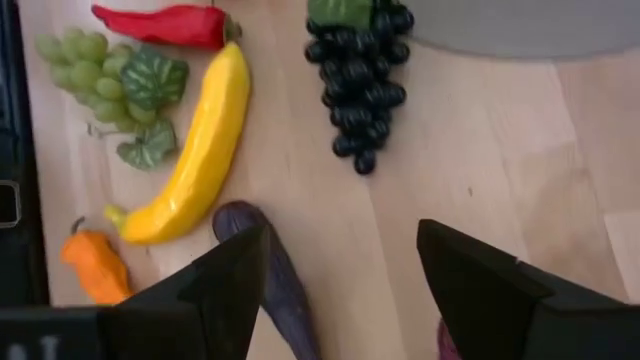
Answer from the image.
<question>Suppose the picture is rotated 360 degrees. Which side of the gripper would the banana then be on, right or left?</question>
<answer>left</answer>
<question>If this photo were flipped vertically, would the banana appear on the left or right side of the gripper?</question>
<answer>left</answer>
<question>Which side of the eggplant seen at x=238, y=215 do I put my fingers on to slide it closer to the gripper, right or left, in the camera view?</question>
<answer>left</answer>
